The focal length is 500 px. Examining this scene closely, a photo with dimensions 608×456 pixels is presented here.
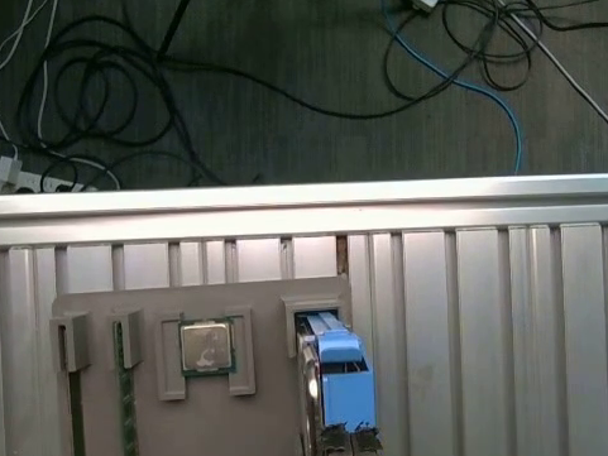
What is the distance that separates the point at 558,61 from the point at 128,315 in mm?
1285

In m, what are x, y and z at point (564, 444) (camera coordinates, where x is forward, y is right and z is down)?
(0.355, 0.192, 0.159)

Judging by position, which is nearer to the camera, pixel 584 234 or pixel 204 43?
pixel 584 234

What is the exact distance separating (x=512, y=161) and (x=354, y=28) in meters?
0.50

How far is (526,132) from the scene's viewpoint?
1244mm

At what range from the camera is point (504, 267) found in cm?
36.2

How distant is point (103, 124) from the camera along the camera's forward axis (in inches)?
46.98

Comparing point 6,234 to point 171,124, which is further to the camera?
point 171,124

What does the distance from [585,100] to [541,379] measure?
3.696ft

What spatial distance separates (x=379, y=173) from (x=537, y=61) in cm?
48.9

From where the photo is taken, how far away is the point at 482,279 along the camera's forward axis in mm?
361

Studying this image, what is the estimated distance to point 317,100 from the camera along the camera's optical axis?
121.8 cm

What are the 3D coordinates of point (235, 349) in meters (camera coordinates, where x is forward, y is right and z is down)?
(0.332, -0.046, 0.082)

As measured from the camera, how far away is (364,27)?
1.23m

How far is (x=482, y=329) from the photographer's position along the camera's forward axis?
0.36 metres

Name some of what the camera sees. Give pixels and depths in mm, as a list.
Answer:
- grey holder (218, 455): 335 mm
- chip (206, 346): 328 mm
- disk (344, 385): 194 mm

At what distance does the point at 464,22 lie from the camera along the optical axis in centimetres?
125.2

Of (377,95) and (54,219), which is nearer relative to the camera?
(54,219)
